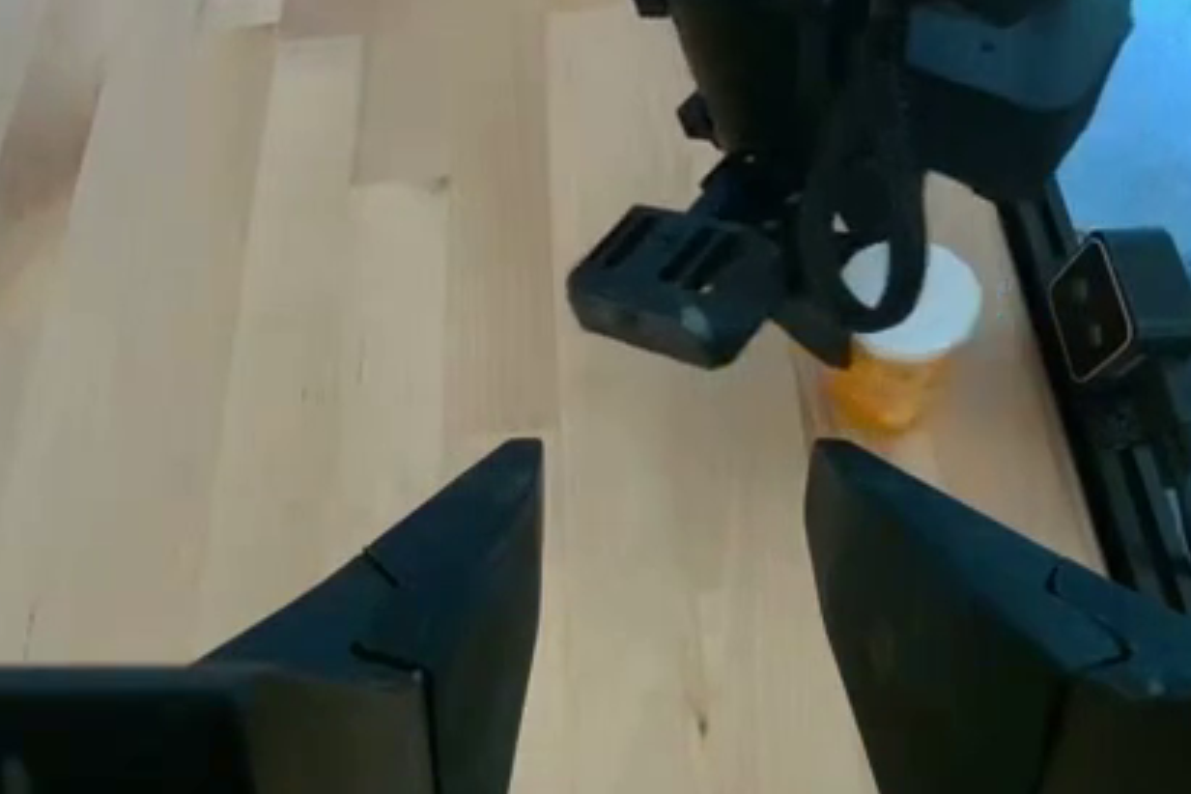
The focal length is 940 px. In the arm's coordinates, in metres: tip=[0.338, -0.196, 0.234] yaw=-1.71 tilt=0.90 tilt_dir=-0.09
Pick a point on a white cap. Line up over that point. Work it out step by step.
White cap: at (943, 320)
Going straight down, the gripper lands at: (667, 765)
Offset right in the picture ≈ 0.096 m
Offset up in the picture ≈ 0.127 m
Picture right, in the arm's axes = (cos(yaw), sin(yaw)) = (cos(-1.71), sin(-1.71)) = (-0.139, -0.990)
Picture up, in the arm's axes = (-sin(yaw), cos(yaw)) = (0.990, -0.139)
Move = offset right × picture right + offset up × picture up = 0.096 × (-0.139, -0.990) + 0.127 × (0.990, -0.139) = (0.112, -0.113) m
Goal = tip + move = (0.338, -0.196) + (0.112, -0.113) = (0.450, -0.309) m
Length of the move = √(0.112² + (-0.113)²) = 0.159 m
Lined up already (within 0.02 m)? 0.159 ≥ 0.02, so no
